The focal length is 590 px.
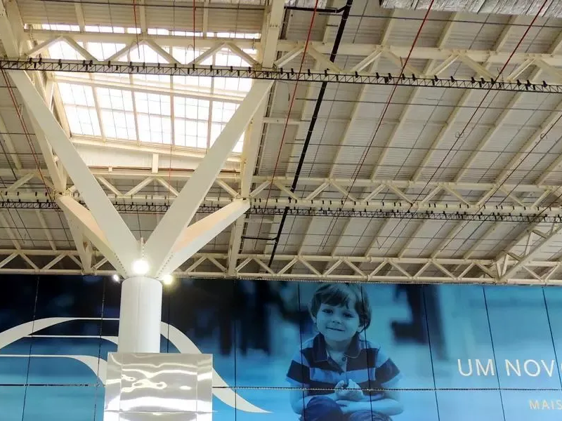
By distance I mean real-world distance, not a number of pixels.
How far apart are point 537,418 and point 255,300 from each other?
1277 centimetres

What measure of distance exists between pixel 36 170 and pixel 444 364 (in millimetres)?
18601

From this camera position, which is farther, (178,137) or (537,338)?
(537,338)

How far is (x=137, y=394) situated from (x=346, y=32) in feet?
32.2

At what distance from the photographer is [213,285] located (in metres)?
25.9

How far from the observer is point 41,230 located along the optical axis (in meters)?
23.3

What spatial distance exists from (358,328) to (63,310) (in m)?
12.9

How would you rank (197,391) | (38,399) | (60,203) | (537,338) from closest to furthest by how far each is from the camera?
(197,391)
(60,203)
(38,399)
(537,338)

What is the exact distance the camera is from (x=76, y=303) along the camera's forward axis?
24.7m

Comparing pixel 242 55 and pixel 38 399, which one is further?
pixel 38 399

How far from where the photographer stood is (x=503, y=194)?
72.6ft

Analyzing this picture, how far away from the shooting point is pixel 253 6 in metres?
13.5

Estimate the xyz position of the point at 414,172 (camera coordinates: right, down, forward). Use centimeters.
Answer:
(456, -129, 2066)

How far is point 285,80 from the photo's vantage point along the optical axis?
13749 mm

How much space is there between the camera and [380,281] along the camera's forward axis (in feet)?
88.9

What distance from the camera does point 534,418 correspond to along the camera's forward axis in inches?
1014

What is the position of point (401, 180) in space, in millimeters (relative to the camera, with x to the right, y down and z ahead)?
(4173, -1043, 20968)

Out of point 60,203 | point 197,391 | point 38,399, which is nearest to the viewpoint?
point 197,391

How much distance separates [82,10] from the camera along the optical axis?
1335 cm

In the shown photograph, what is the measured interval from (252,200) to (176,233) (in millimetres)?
5882

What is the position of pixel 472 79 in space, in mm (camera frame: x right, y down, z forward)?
(4538, -3127, 14489)

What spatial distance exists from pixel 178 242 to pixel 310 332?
12.4 meters
